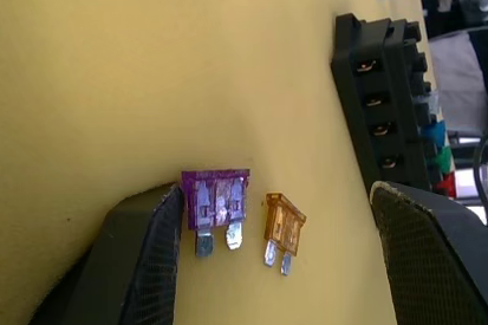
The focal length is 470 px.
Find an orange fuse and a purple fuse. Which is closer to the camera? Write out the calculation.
Orange fuse: at (284, 225), depth ~ 13.4 cm
Purple fuse: at (214, 201), depth ~ 10.1 cm
Depths: 10.1 < 13.4
Answer: purple fuse
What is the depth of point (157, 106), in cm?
9.5
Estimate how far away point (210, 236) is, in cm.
10.3
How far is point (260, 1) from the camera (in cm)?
14.1
